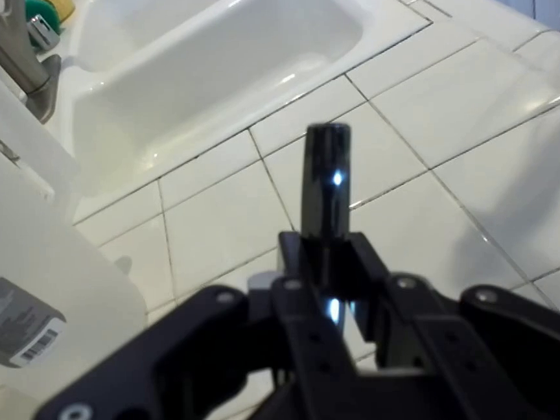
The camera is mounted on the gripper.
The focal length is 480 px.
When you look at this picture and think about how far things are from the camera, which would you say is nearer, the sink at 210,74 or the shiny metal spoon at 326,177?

shiny metal spoon

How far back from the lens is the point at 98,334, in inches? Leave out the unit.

12.9

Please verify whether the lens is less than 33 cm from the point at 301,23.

No.

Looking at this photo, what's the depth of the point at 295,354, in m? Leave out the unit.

0.092

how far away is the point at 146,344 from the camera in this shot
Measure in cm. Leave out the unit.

10.0

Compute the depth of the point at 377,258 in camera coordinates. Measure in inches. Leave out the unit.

5.9

